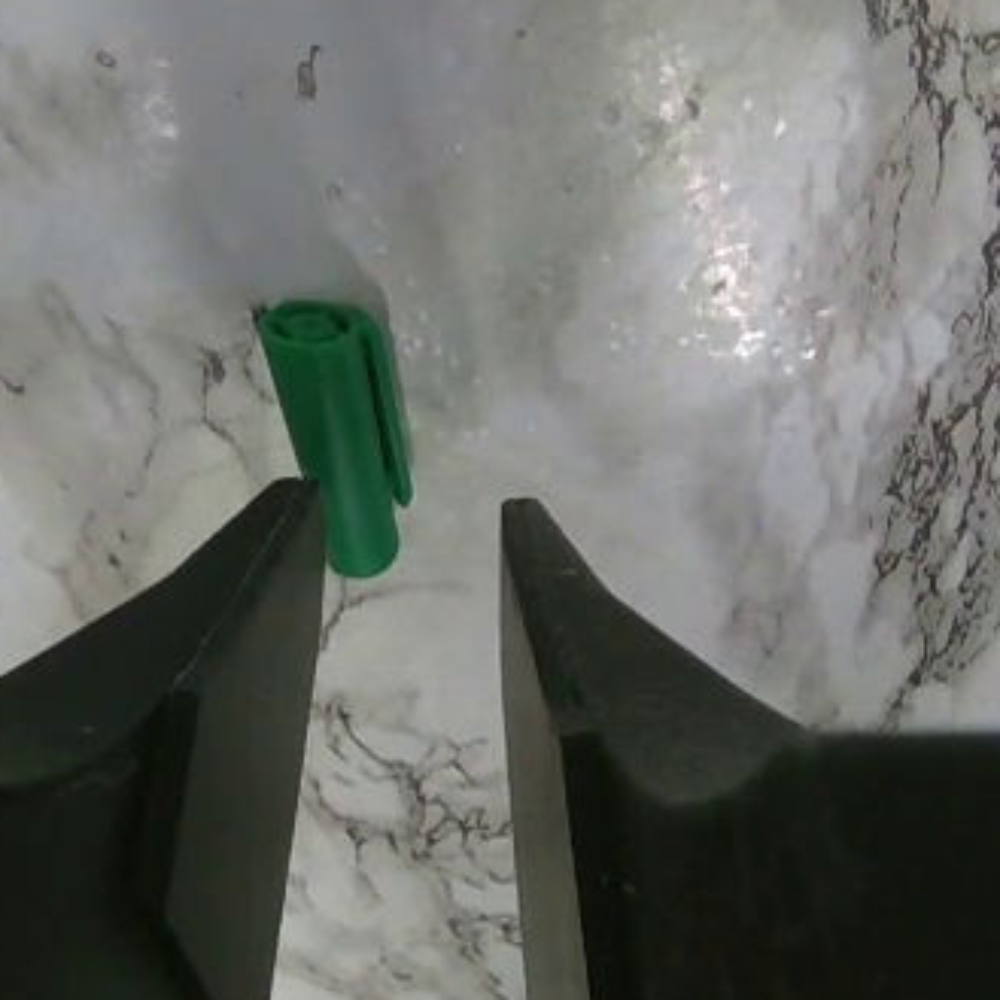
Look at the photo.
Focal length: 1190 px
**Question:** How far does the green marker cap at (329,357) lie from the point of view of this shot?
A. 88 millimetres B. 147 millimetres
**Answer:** B.

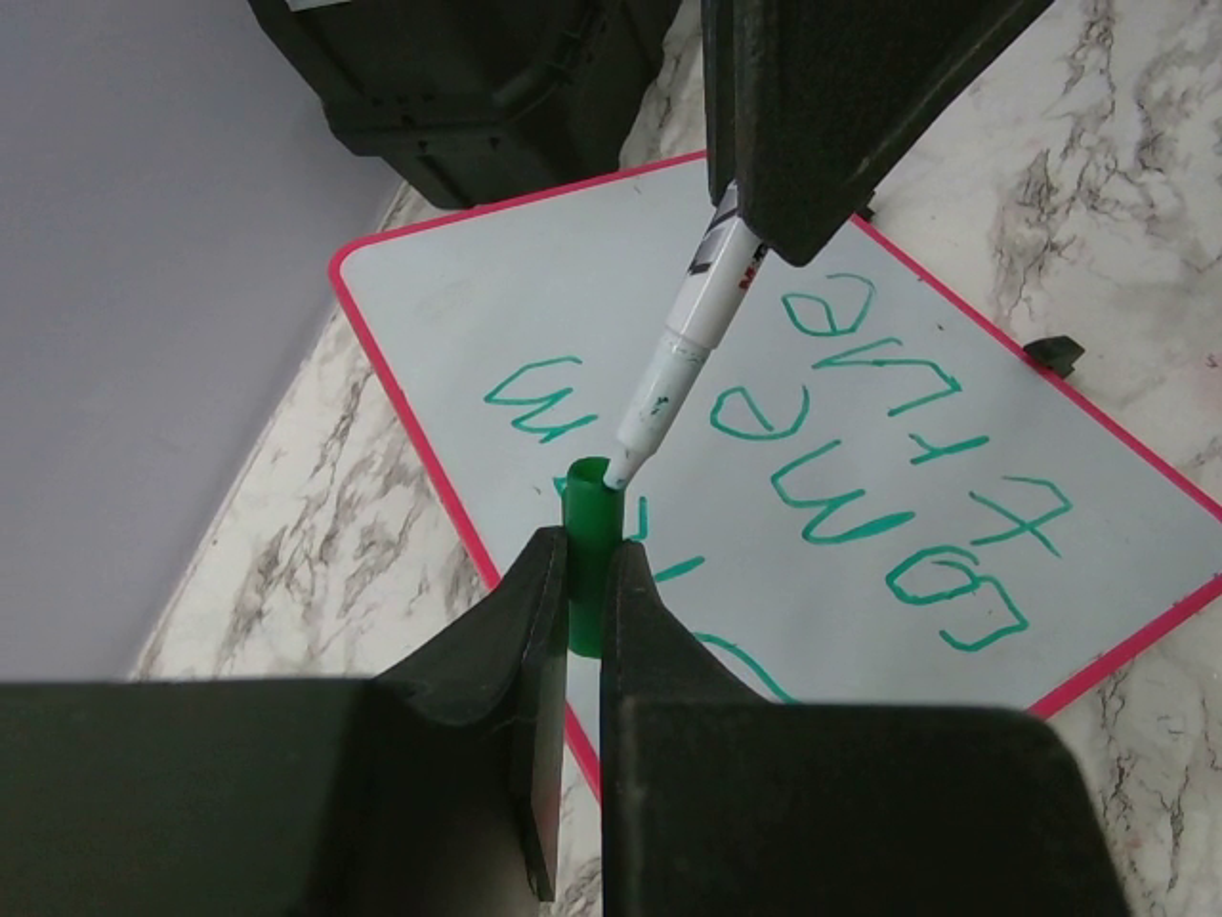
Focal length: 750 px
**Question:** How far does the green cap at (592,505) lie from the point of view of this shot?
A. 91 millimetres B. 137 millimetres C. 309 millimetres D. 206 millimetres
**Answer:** B.

